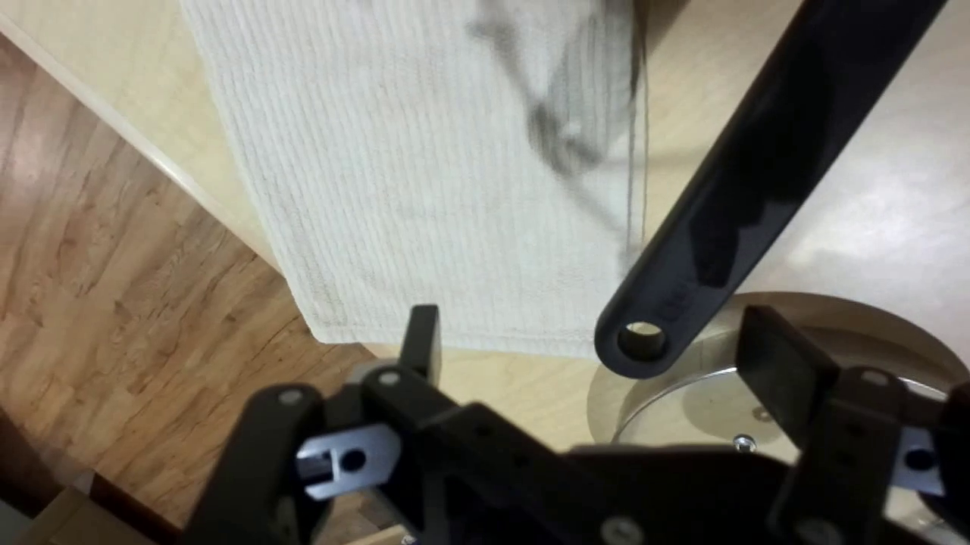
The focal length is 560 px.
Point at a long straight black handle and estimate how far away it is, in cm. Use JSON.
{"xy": [850, 38], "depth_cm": 15.1}
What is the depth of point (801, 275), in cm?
26.4
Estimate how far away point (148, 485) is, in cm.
235.5
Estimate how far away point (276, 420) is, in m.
0.101
